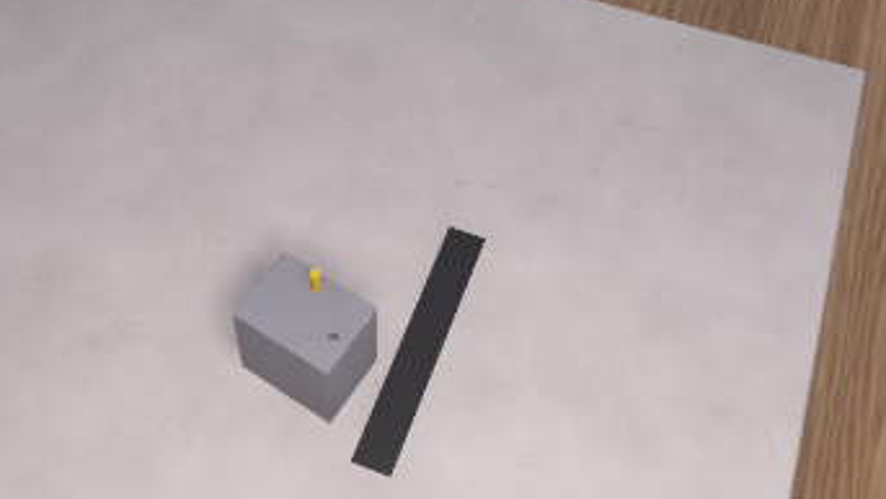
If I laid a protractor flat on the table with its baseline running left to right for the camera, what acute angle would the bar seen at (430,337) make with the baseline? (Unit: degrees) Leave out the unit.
70
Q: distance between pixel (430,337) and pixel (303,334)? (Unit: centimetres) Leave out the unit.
11.2
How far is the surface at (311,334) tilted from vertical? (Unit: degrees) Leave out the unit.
90
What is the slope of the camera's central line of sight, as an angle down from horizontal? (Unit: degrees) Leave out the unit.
60
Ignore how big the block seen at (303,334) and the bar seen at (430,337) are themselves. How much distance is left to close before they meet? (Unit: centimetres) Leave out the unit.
1.0
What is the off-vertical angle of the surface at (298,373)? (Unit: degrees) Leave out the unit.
1
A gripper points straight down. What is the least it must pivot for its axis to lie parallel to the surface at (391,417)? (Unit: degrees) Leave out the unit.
90
